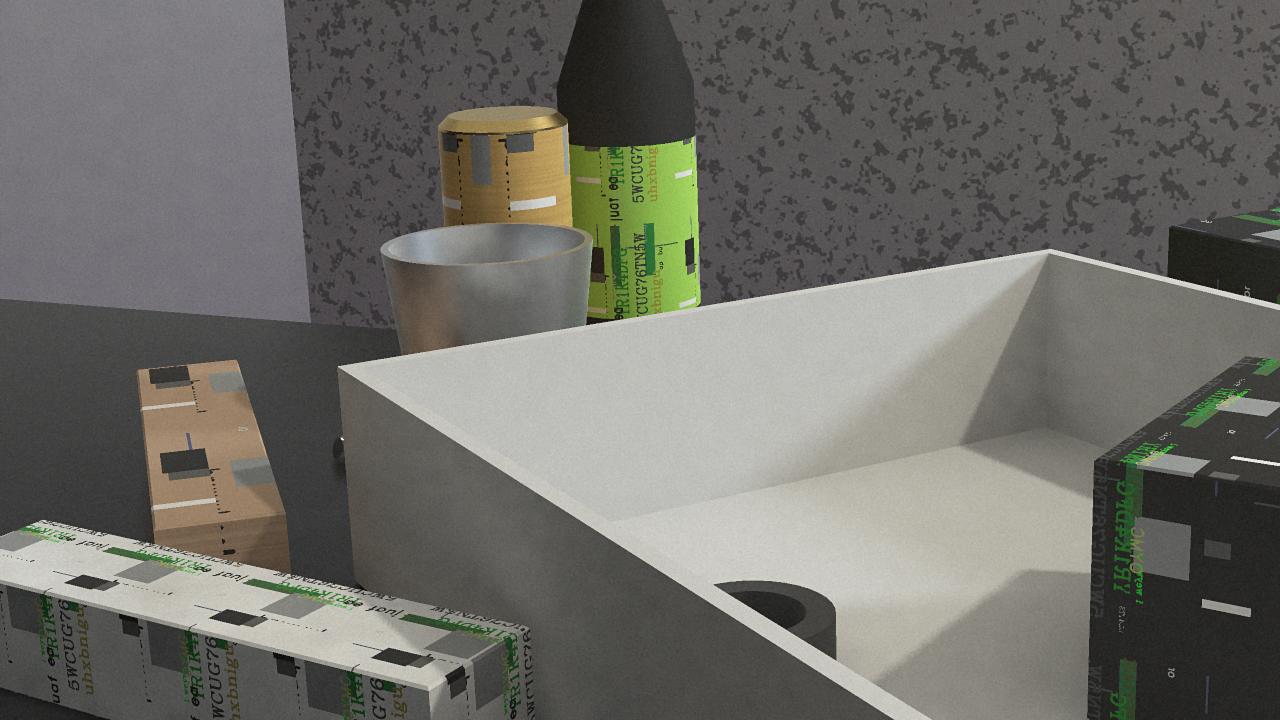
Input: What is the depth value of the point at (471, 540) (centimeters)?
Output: Approx. 53.4 cm.
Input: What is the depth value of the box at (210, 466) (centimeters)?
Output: Approx. 64.4 cm.
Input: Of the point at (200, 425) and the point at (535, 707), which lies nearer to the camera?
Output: The point at (535, 707).
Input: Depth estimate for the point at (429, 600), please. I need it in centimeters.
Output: Approx. 57.4 cm.
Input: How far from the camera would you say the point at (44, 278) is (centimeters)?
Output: Approx. 345.1 cm.
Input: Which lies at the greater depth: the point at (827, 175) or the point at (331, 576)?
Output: The point at (827, 175).
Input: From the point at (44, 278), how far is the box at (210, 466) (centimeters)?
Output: Approx. 296.7 cm.
